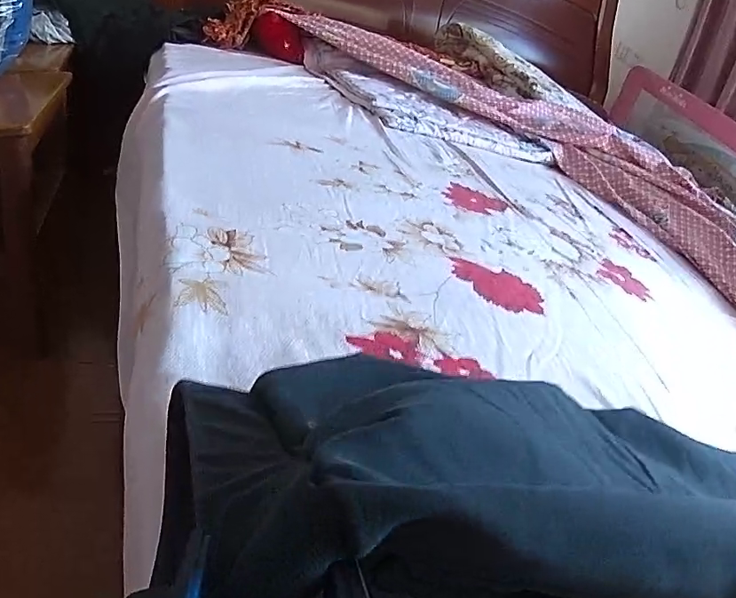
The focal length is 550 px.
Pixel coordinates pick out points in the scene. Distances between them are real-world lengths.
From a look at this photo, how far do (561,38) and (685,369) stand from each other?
1.902 m

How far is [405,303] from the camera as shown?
425 millimetres

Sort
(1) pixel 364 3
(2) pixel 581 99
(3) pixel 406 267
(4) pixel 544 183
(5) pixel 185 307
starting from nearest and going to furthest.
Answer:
(5) pixel 185 307 → (3) pixel 406 267 → (4) pixel 544 183 → (1) pixel 364 3 → (2) pixel 581 99

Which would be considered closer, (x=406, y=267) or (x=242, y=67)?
(x=406, y=267)

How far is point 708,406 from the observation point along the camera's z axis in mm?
502

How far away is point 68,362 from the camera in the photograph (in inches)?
35.44

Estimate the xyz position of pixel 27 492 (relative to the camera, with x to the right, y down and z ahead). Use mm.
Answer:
(-511, 278, 666)

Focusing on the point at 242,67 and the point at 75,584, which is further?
the point at 242,67

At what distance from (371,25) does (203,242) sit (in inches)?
63.13

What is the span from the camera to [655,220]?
1.033 meters

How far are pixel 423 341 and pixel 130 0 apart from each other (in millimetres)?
1314

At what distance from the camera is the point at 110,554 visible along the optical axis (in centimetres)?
64.7

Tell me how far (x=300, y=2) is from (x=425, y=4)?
0.449 meters

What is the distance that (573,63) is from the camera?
80.94 inches

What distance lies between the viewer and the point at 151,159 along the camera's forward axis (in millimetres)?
556

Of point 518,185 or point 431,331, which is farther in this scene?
point 518,185

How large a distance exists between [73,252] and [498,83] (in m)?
1.231

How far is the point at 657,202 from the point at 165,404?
112.1cm

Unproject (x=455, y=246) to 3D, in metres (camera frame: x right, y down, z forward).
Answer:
(0.091, -0.056, 0.566)

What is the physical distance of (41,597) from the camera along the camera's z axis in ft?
1.806

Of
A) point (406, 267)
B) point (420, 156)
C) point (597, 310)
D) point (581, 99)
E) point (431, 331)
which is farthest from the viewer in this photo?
point (581, 99)

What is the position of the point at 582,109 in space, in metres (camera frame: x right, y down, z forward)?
(0.657, -0.588, 1.492)

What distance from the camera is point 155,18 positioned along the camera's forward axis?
115.0 cm
